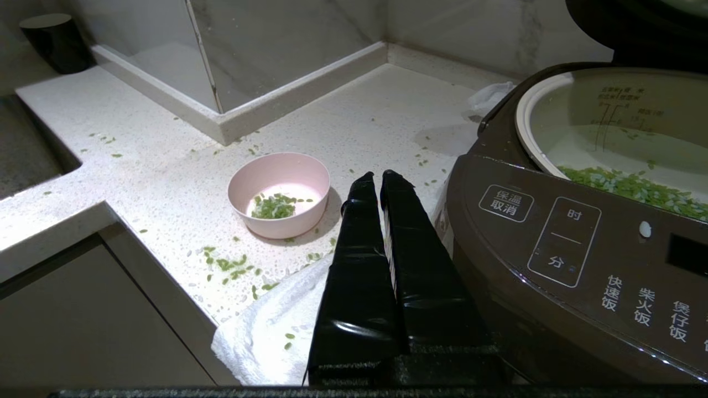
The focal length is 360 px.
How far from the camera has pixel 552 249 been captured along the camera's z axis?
15.3 cm

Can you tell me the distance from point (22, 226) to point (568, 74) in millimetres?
620

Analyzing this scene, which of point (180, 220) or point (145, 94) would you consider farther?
point (145, 94)

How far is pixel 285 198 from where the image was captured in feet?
1.46

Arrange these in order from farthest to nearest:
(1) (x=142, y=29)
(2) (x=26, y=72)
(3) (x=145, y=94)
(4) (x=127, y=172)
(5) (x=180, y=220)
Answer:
(2) (x=26, y=72)
(3) (x=145, y=94)
(1) (x=142, y=29)
(4) (x=127, y=172)
(5) (x=180, y=220)

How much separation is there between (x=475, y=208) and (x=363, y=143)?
38.2 cm

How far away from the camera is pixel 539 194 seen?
0.571 ft

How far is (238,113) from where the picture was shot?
0.54 meters

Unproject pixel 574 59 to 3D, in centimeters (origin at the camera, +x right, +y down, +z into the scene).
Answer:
(33.6, -22.0, 54.2)

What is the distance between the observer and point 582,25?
334mm

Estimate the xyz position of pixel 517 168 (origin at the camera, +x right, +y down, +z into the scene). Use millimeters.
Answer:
(85, -18, 187)

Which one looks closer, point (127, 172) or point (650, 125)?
point (650, 125)

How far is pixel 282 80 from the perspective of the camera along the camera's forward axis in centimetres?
58.6

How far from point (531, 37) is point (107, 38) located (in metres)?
0.78

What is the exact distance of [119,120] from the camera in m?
0.60

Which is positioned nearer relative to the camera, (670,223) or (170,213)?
(670,223)

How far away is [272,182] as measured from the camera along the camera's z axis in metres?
0.46

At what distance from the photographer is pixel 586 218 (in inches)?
6.36

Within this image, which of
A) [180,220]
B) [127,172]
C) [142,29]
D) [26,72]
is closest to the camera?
[180,220]

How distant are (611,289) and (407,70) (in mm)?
657

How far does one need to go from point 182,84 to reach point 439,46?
46.2 centimetres

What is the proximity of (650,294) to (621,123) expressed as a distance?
29.2 cm

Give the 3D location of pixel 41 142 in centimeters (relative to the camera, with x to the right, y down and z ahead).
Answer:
(-67.0, -13.0, 76.0)
